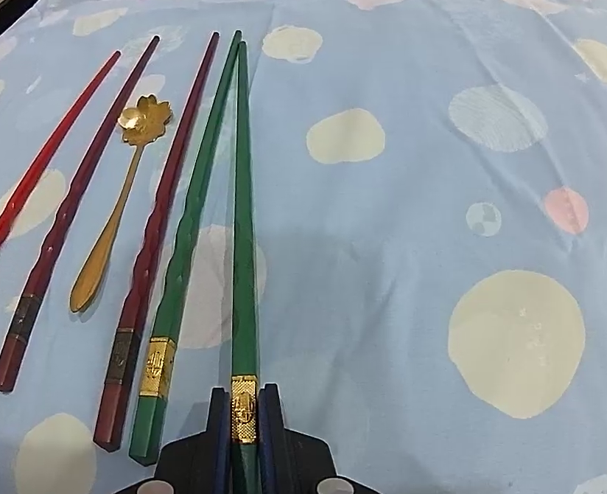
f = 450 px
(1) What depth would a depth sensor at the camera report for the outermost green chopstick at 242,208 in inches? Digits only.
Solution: 6.7
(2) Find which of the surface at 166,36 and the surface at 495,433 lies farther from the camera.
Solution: surface at 166,36
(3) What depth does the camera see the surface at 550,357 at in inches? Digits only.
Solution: 4.8
